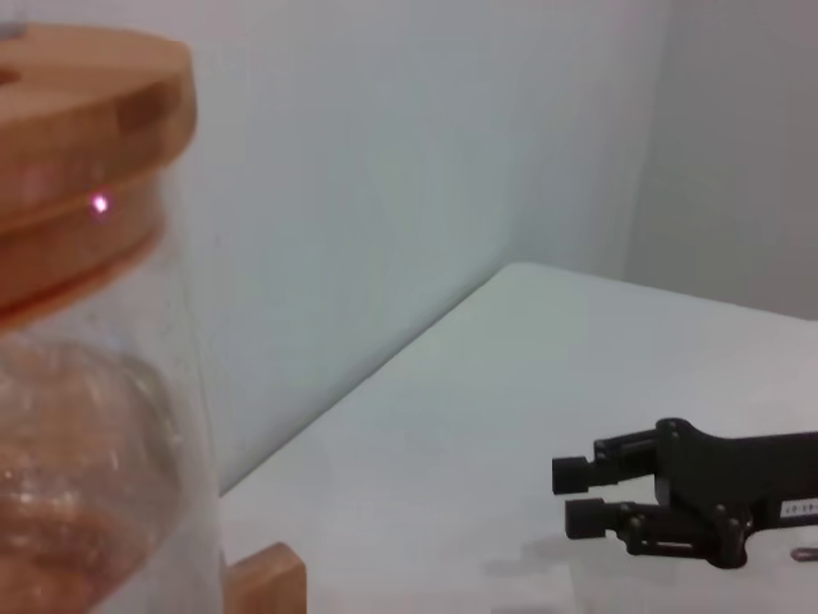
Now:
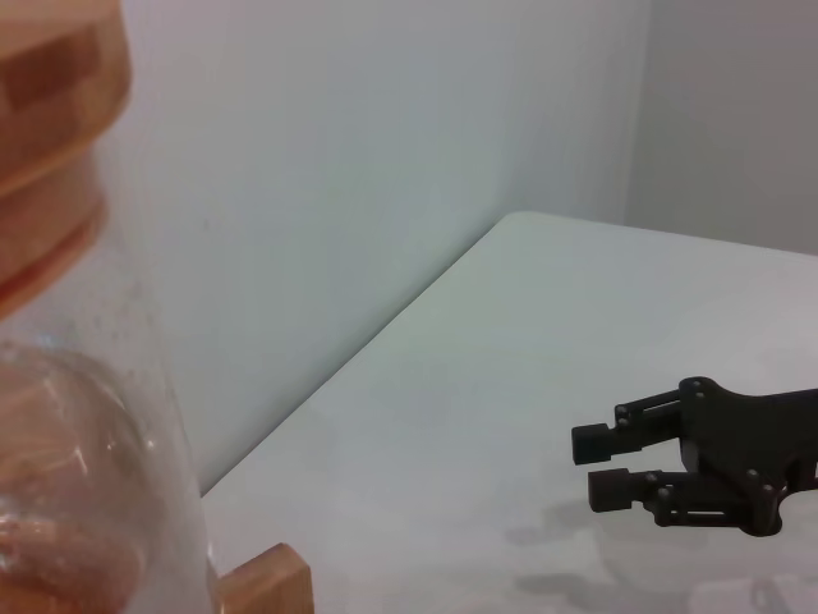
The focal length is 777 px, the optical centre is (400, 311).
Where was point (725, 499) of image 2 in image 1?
[693, 531]
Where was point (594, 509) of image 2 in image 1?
[570, 536]
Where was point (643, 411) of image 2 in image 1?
[621, 447]
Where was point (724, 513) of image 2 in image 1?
[692, 545]
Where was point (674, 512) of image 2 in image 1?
[644, 542]
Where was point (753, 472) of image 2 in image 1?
[721, 507]
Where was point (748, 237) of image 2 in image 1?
[743, 300]
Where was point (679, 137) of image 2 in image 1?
[679, 200]
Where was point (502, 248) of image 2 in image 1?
[503, 295]
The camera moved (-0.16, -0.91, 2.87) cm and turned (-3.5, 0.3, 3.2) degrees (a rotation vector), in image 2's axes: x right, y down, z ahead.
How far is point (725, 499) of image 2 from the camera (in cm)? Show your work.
In image 1: (693, 531)
Lens distortion: small
With the camera's turn undone = (693, 531) rotated by (3.5, -0.3, -3.2) degrees = (694, 464)
Shift in y = 464 - 499 = -35 px
Pixels from centre = 464 - 311 = 153 px
Depth = (focal length * move down - pixels from centre * move ahead) / shift = (777 * (-0.91) - 153 * 2.87) / (-35) = (-707.07 - 439.11) / (-35) = -1146.18 / (-35) = 32.7 cm
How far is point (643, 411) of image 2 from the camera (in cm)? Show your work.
In image 1: (621, 447)
Lens distortion: small
With the camera's turn undone = (621, 447) rotated by (3.5, -0.3, -3.2) degrees = (621, 386)
Shift in y = 386 - 411 = -25 px
Pixels from centre = 386 - 311 = 75 px
Depth = (focal length * move down - pixels from centre * move ahead) / shift = (777 * (-0.91) - 75 * 2.87) / (-25) = (-707.07 - 215.25) / (-25) = -922.32 / (-25) = 36.9 cm
